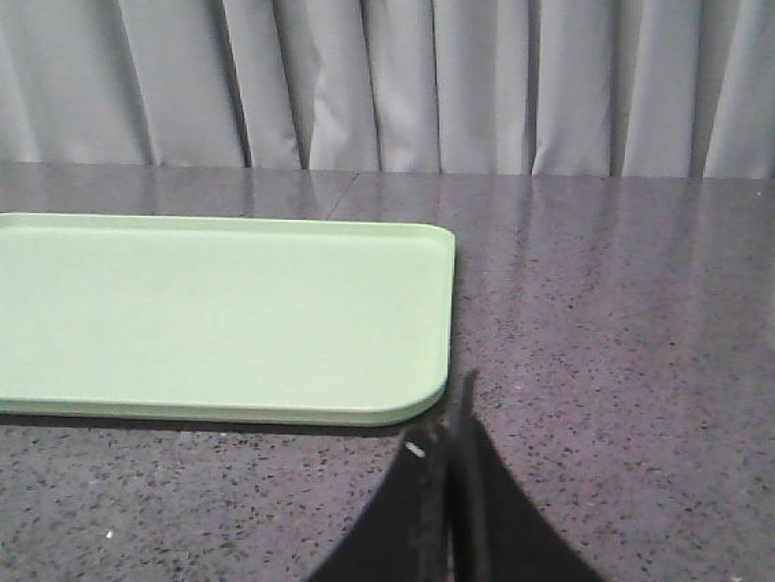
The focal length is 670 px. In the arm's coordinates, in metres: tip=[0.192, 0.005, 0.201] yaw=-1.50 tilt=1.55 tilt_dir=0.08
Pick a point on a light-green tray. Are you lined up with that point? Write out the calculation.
Light-green tray: pixel (206, 316)
Spot straight below the gripper: below the image
Error right in the image ≈ -0.138 m
Error up in the image ≈ 0.256 m
Image right, in the arm's axes = (cos(yaw), sin(yaw)) = (cos(-1.50), sin(-1.50)) = (0.071, -0.997)
Image up, in the arm's axes = (-sin(yaw), cos(yaw)) = (0.997, 0.071)
Move = error right * image right + error up * image up = -0.138 * (0.071, -0.997) + 0.256 * (0.997, 0.071) = (0.245, 0.156) m
New position = tip + move = (0.192, 0.005) + (0.245, 0.156) = (0.437, 0.161) m
Distance to move = sqrt(0.245^2 + 0.156^2) = 0.290 m
Lined up (within 0.02 m)? 0.290 >= 0.02, so no
